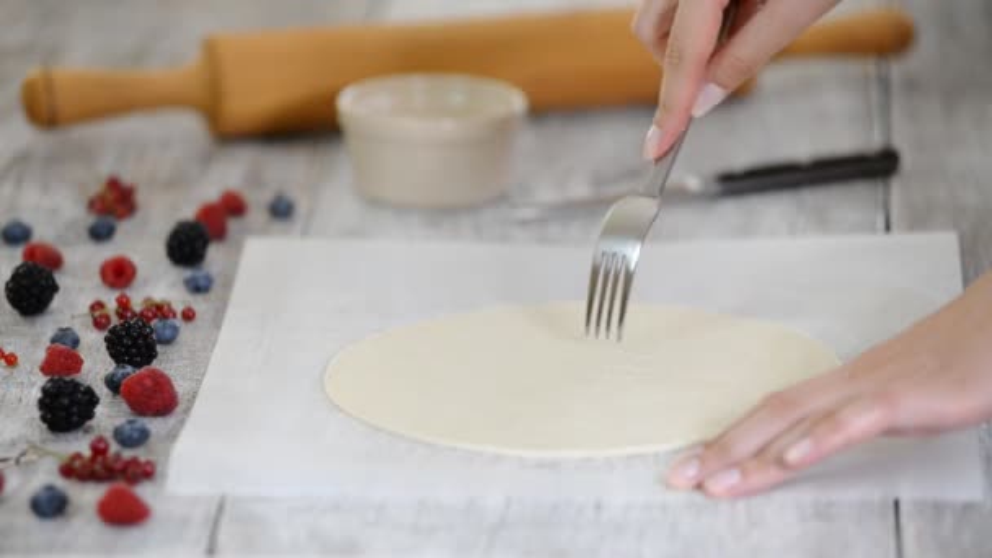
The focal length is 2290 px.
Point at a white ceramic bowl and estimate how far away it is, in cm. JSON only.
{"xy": [431, 137], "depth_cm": 110.5}
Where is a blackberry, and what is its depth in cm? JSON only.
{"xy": [66, 405], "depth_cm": 90.0}
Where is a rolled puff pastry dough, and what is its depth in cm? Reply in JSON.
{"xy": [570, 377], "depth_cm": 94.4}
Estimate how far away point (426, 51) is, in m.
1.225
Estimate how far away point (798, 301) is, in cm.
102.6
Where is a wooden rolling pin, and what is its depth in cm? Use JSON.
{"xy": [374, 49], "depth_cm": 121.8}
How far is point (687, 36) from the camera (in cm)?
97.2
